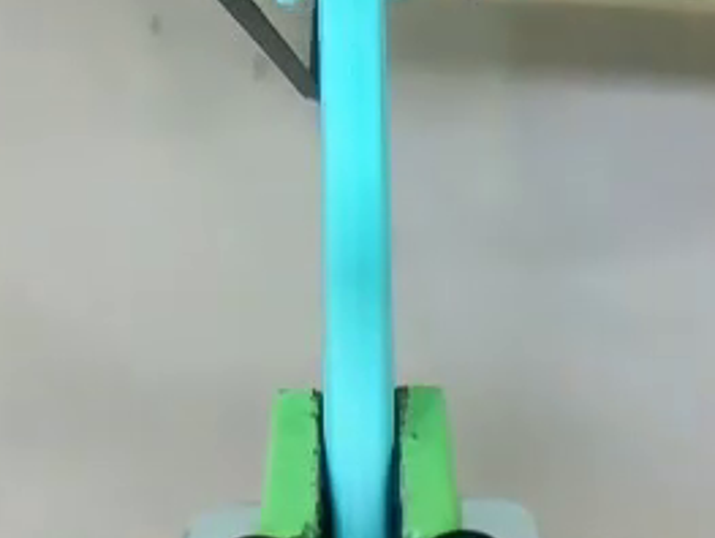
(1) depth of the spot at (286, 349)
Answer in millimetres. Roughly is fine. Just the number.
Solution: 455
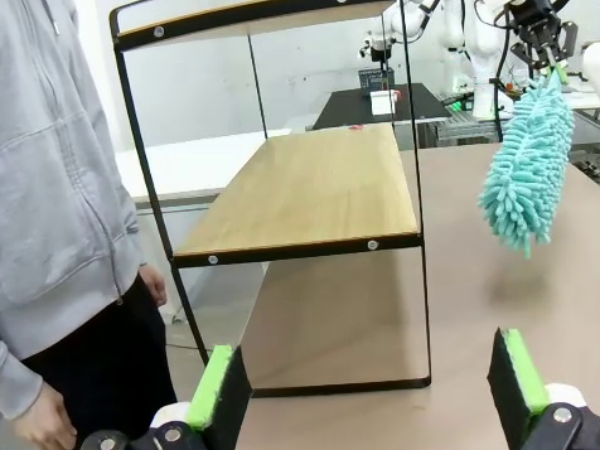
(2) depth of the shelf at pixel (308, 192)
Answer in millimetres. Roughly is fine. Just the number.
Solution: 452
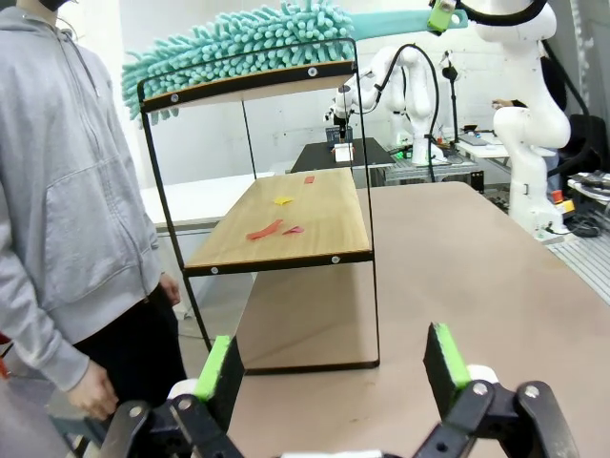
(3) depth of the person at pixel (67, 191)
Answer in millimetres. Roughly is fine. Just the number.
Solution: 421
